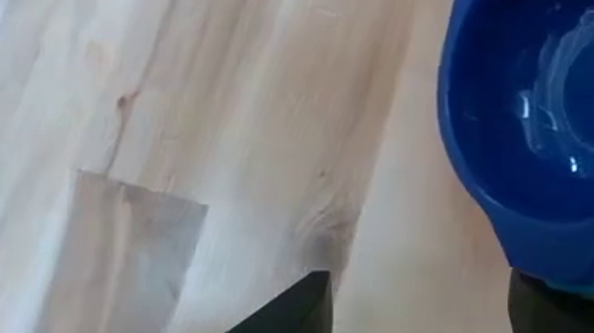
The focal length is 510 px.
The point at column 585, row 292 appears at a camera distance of 0.078 m.
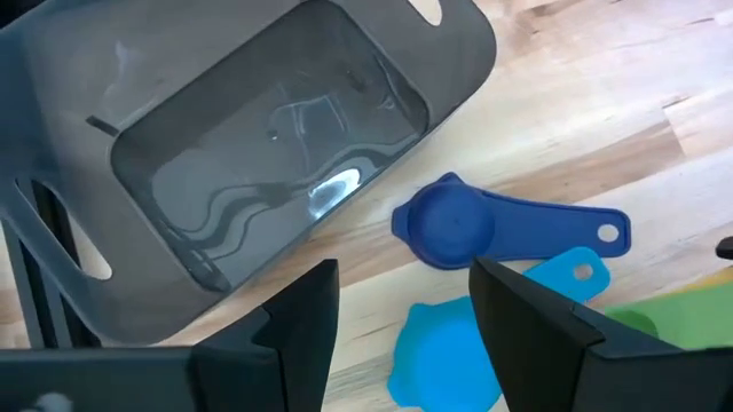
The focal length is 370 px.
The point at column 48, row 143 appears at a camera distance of 0.186 m.
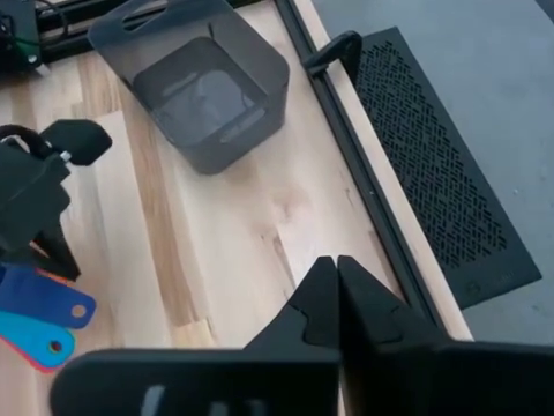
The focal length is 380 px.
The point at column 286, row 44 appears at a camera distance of 0.477 m.
